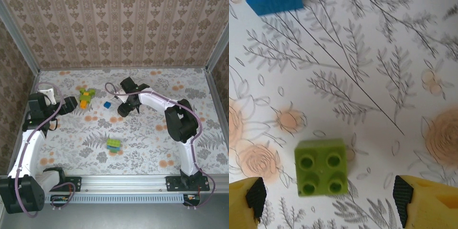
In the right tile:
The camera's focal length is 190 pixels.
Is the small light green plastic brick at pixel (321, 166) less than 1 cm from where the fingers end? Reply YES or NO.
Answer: NO
